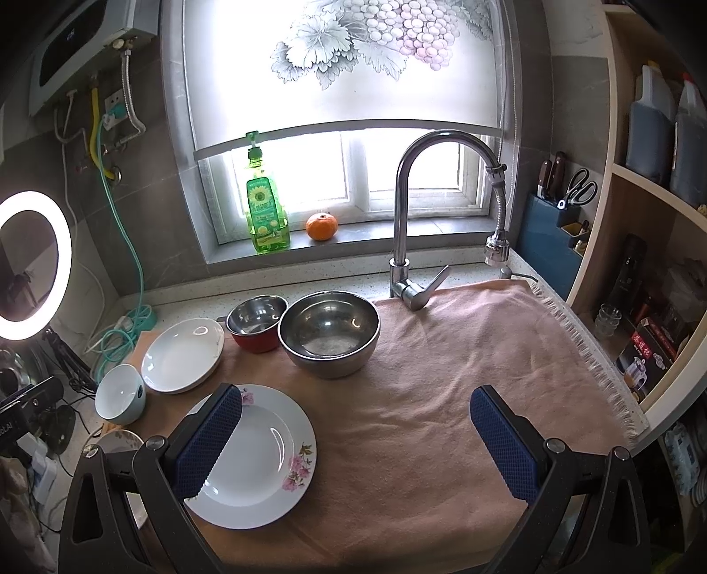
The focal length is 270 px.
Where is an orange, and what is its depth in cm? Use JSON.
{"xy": [320, 226], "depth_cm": 60.4}
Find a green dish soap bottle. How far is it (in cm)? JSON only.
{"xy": [266, 218], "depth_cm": 55.4}
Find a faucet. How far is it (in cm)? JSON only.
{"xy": [413, 296], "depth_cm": 47.0}
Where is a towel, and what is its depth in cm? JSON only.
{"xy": [406, 491], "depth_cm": 25.5}
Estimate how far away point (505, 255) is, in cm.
45.1
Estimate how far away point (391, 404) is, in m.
0.350
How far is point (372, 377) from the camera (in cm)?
38.7
